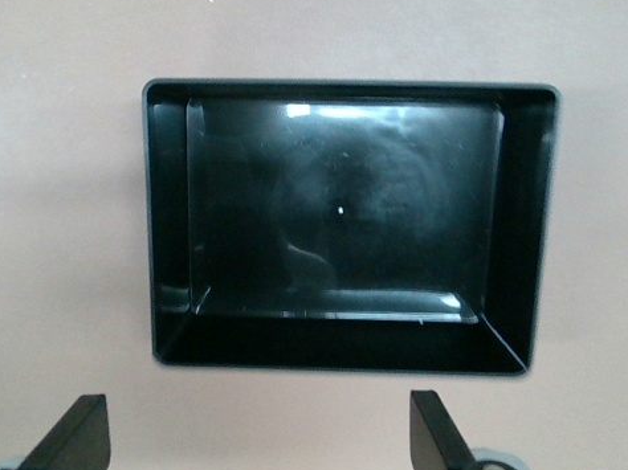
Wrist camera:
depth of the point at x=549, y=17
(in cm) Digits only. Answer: 47.0
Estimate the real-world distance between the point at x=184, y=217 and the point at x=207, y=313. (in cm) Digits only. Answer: 10.6
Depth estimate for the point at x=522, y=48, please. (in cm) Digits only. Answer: 47.7
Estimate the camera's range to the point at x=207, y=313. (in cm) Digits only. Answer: 53.7
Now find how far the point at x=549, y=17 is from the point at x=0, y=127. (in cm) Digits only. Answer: 54.0
